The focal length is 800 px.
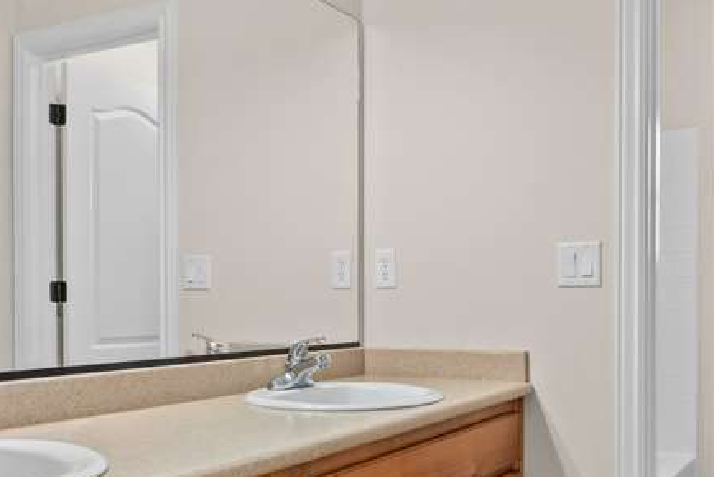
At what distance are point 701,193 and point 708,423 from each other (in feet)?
3.24

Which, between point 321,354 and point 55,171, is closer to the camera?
point 55,171

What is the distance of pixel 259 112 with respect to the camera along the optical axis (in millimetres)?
2228

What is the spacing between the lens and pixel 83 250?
5.58 ft

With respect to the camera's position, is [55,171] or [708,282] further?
[708,282]

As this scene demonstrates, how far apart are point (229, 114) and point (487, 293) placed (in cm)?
83

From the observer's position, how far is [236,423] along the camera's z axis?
151 cm

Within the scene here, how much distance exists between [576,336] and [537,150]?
50 centimetres

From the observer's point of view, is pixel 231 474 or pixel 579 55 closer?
pixel 231 474

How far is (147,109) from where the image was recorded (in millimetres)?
1893

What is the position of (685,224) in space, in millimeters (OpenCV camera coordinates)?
(1426, -56, 3392)

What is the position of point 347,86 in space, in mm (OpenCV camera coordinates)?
(-18, -445, 2434)

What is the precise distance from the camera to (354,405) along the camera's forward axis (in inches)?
63.6

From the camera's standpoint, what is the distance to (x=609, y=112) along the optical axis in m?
2.03

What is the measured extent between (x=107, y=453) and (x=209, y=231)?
87 cm

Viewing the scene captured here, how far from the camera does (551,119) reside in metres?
2.12

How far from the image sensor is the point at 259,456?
1181mm

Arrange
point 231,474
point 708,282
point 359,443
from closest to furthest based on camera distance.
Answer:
point 231,474
point 359,443
point 708,282

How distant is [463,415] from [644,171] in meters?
0.76

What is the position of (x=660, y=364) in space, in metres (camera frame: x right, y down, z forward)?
(1.34, 0.56, 3.41)

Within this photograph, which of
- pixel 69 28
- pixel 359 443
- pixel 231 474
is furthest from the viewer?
pixel 69 28

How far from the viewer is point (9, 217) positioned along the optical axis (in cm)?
154

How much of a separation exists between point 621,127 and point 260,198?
96 cm
